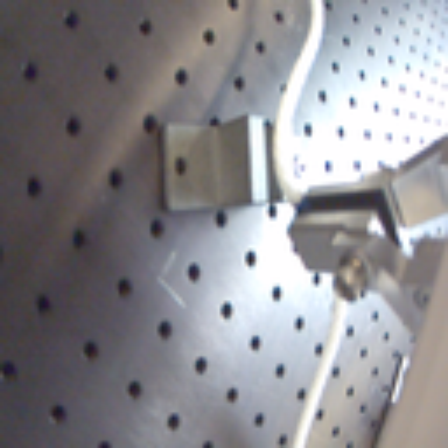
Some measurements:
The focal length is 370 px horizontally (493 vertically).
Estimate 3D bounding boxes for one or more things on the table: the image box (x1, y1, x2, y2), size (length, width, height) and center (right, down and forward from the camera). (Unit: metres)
metal bracket: [161, 116, 280, 210], [0.053, 0.029, 0.029], [0.002, -0.020, 0.166] m

